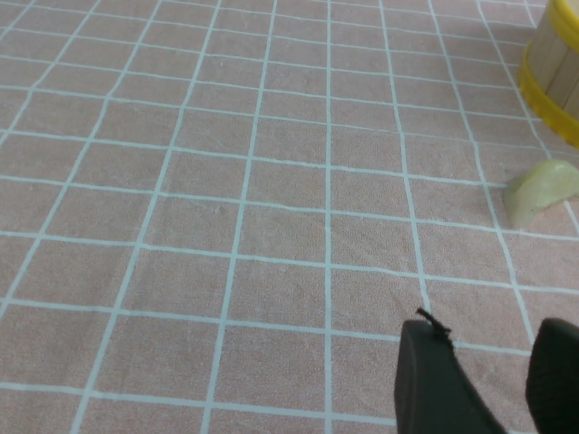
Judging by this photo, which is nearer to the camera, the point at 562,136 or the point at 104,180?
the point at 104,180

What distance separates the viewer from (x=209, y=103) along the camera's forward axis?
1.265ft

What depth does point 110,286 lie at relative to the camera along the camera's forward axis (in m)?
0.260

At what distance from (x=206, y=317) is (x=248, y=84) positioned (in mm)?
218

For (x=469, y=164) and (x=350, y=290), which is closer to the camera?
(x=350, y=290)

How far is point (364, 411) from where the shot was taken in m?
0.229

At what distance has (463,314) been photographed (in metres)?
0.272

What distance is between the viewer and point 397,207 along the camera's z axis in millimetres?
326

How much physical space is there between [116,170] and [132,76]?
0.111 m

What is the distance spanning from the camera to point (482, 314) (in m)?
0.274

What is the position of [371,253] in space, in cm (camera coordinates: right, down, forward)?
(4.4, 2.0, 29.5)

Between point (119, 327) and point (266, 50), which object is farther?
point (266, 50)

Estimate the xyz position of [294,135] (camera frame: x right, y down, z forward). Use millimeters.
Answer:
(3, -55, 367)

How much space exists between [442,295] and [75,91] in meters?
0.279

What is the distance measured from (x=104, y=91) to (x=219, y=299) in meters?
0.201

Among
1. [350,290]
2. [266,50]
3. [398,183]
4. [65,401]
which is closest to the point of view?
[65,401]

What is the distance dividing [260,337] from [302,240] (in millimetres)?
67

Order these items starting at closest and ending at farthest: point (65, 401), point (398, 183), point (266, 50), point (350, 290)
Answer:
point (65, 401) → point (350, 290) → point (398, 183) → point (266, 50)

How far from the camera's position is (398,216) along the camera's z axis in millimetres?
320

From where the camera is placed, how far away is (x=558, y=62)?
38.8 centimetres

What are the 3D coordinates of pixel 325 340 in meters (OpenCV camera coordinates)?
(0.017, 0.057, 0.252)

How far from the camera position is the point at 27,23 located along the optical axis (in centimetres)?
44.4

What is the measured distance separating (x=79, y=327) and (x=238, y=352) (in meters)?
0.072
